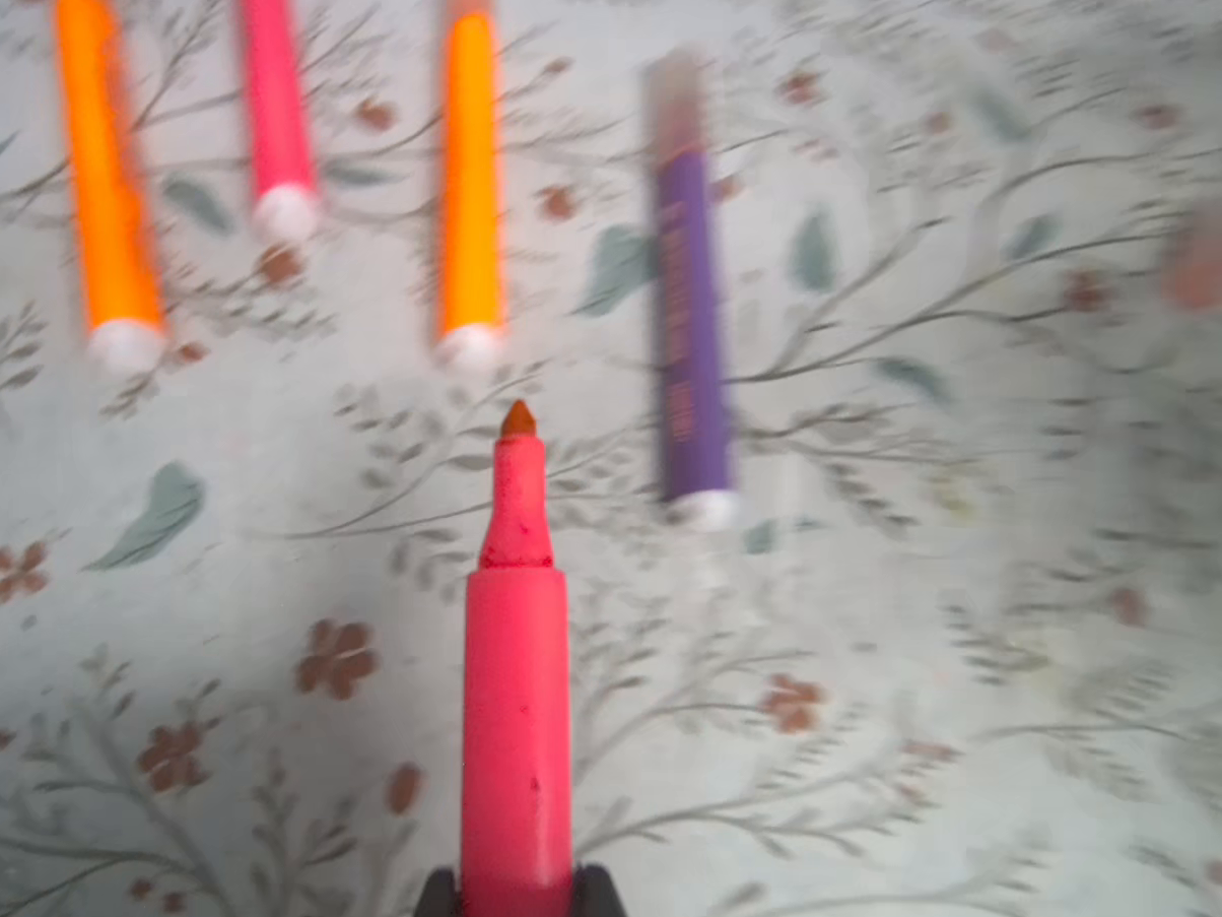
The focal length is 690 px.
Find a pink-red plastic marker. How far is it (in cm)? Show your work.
Position in the image: (515, 858)
Endpoints: (463, 764), (569, 764)
Size in the image = 569 - 463 = 106 px
Actual size ≈ 1.4 cm
Distance = focal length · actual size / size in the image = 690 · 1.4 / 106 = 9.1 cm
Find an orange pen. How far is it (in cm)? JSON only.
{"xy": [116, 241], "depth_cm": 15.4}
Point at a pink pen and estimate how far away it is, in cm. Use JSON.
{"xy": [284, 173], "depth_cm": 16.5}
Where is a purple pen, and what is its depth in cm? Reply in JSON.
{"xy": [697, 489], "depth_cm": 15.8}
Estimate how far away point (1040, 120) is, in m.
0.231
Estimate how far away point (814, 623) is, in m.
0.167
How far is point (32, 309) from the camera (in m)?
0.160
